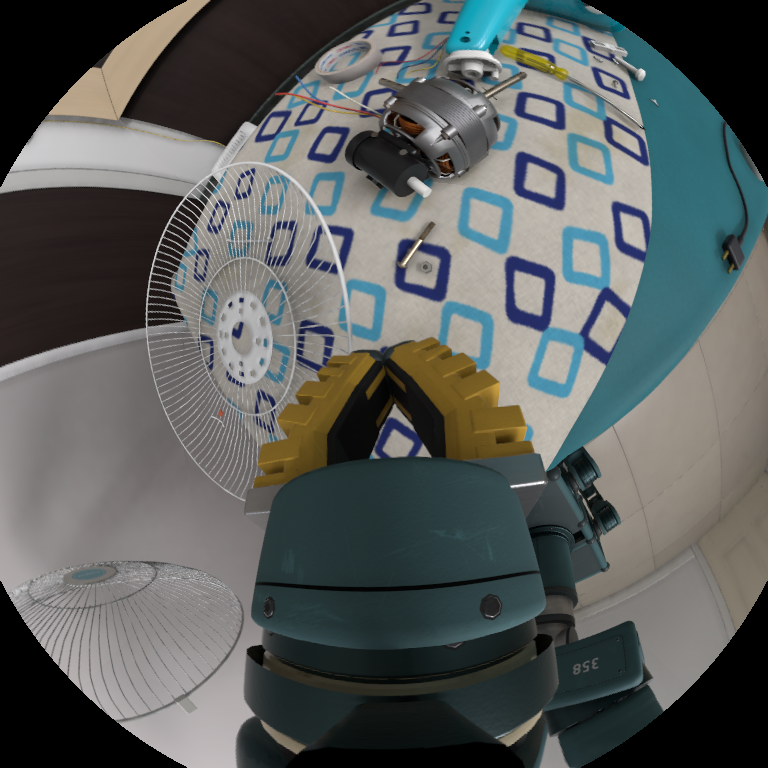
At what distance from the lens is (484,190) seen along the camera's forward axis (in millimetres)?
173

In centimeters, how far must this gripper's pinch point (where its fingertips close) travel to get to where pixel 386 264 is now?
15.6

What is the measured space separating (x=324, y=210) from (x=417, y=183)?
0.131 metres

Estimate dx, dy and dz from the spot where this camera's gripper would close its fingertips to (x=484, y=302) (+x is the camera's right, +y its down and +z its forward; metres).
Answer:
(0.084, -0.071, 0.086)

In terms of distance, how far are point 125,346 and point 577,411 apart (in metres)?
1.185

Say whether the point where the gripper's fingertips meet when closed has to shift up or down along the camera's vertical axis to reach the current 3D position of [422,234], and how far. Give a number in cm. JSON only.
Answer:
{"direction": "up", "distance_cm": 13.2}

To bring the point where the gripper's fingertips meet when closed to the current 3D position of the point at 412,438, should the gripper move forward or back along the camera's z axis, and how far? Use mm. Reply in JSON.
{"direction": "forward", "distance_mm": 145}

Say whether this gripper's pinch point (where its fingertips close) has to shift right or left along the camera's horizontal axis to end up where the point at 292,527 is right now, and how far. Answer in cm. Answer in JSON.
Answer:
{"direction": "left", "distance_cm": 1.9}

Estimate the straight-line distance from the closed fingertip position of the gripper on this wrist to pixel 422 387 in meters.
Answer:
0.031

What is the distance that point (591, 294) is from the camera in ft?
0.540

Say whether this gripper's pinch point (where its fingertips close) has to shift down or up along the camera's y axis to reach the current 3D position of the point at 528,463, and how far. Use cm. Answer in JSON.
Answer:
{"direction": "down", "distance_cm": 1.8}

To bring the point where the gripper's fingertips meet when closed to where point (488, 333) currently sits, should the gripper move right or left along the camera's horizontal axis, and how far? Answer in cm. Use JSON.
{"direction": "right", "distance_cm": 8.8}

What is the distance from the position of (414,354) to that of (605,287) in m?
0.202

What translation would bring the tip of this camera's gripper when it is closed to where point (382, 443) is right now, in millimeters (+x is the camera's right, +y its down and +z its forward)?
(-4, 64, 160)

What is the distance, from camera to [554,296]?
17.9cm

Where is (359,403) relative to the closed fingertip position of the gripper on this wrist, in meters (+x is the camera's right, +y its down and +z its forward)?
(-0.012, 0.007, -0.023)

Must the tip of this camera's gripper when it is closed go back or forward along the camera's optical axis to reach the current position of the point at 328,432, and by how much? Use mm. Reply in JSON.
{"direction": "back", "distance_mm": 36}

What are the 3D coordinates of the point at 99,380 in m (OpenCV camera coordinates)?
(-0.901, -0.011, 0.465)

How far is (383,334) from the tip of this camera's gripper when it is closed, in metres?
0.136

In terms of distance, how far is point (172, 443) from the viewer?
1.955 feet
